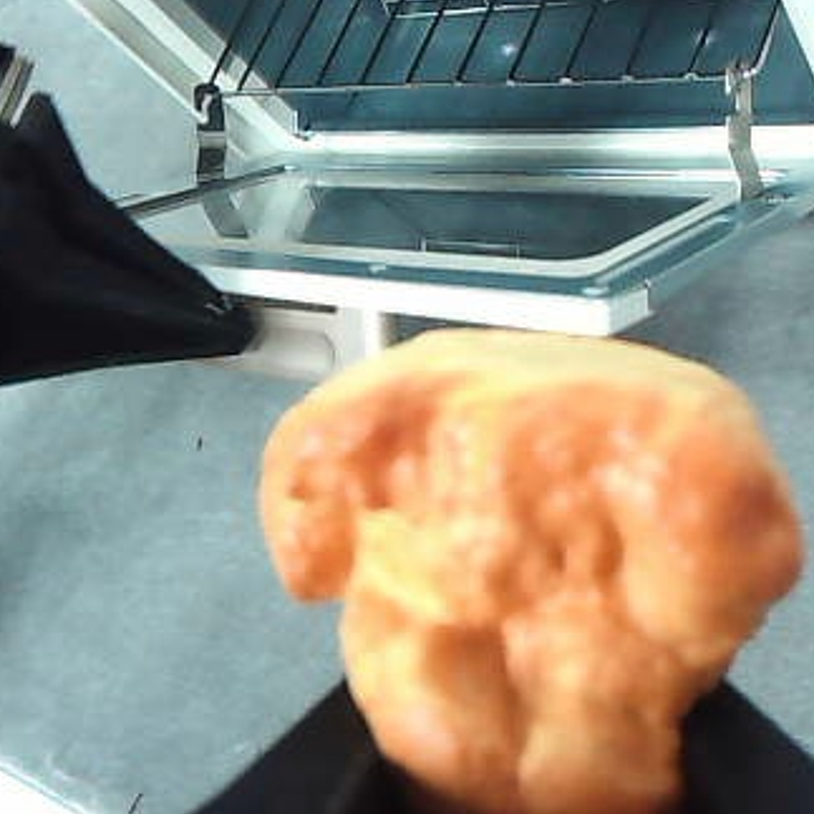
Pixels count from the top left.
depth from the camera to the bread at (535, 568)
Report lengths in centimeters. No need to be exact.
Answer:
Depth: 9 centimeters.
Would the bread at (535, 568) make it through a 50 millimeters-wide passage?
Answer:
Yes.
